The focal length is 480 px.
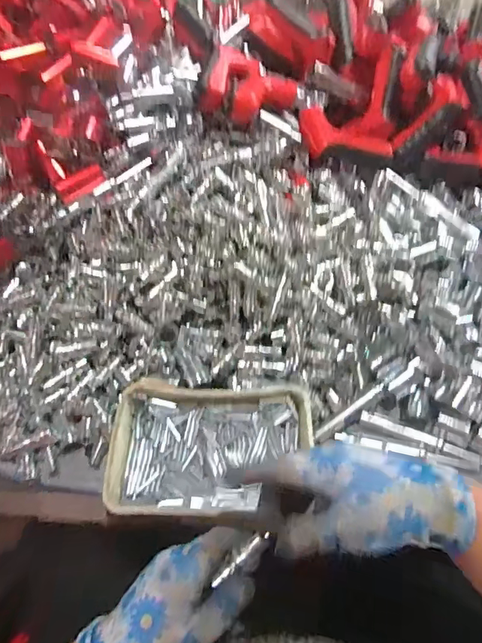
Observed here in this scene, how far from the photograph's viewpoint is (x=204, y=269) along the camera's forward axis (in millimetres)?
532

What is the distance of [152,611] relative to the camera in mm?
332

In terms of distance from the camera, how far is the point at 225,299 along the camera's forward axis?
56.2cm

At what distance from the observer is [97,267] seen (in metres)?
0.541

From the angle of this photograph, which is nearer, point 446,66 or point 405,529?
point 405,529

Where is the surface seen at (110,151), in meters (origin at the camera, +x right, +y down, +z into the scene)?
(-0.175, -0.229, 0.646)

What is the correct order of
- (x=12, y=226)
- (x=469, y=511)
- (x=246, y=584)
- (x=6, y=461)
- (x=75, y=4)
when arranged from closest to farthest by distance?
(x=469, y=511) < (x=246, y=584) < (x=6, y=461) < (x=12, y=226) < (x=75, y=4)

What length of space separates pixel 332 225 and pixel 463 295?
0.174 meters

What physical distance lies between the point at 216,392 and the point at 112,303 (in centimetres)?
15.2

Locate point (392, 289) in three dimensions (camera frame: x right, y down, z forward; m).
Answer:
(0.177, -0.037, 0.561)

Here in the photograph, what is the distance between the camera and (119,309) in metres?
0.539

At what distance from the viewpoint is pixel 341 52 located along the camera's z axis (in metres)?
0.677

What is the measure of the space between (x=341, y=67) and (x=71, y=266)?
1.508 feet

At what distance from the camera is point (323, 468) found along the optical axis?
338mm

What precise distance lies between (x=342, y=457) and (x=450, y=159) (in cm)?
49.9

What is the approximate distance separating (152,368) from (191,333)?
6.0 cm

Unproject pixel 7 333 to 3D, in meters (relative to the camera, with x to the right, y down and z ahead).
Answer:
(-0.277, 0.014, 0.568)

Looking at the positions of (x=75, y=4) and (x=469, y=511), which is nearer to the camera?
(x=469, y=511)

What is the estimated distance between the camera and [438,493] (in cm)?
32.3

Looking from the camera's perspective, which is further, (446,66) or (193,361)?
(446,66)

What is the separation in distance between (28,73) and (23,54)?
26mm

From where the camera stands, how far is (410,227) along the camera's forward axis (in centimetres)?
62.2

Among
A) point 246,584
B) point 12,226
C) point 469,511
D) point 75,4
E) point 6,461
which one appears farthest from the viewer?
point 75,4
